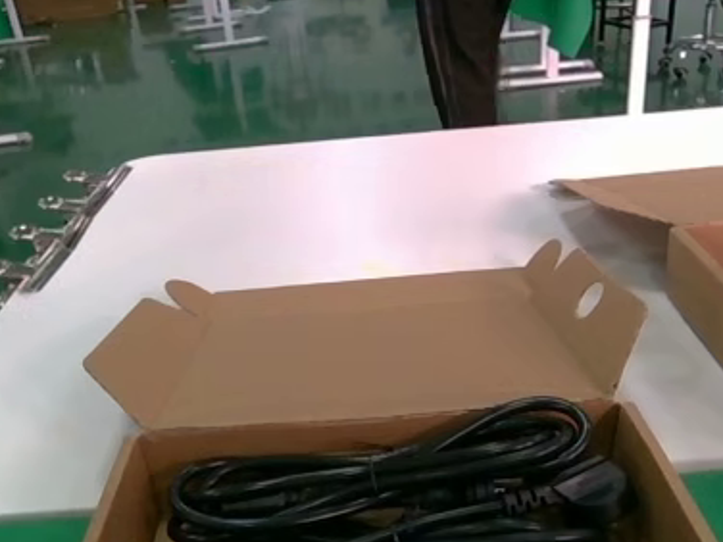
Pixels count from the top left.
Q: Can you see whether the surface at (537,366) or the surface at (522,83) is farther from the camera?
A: The surface at (522,83).
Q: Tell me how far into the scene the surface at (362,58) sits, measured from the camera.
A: 4.35 meters.
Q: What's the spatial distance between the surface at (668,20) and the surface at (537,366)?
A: 3.89 meters.
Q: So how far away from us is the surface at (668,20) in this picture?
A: 3.77 meters.
